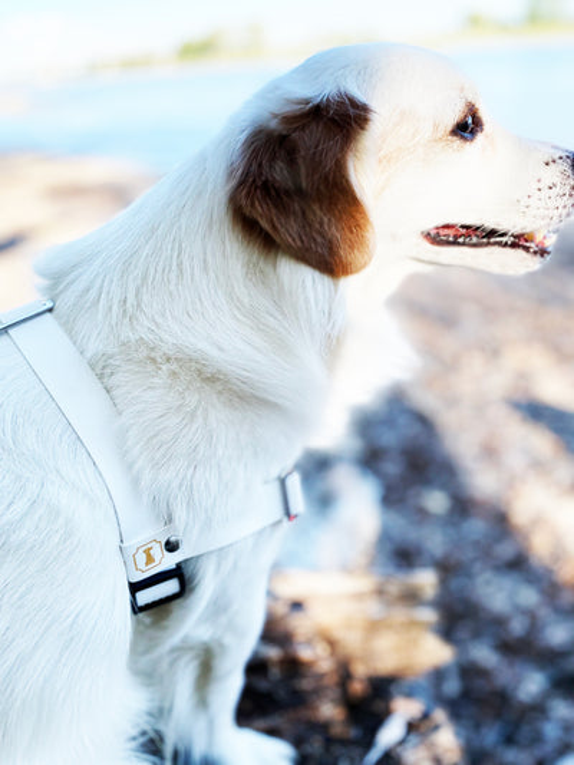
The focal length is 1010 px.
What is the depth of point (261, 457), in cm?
77.0
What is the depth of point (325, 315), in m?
0.79
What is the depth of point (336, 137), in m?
0.74
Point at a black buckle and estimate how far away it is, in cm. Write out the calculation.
Location: (161, 587)
Endpoints: (132, 602), (184, 576)
Apparent size = sqrt((184 - 132)^2 + (602 - 576)^2) = 58 px
Actual size ≈ 4.3 cm
Distance from the camera = focal length * actual size / apparent size = 1010 * 4.3 / 58 = 74.9 cm
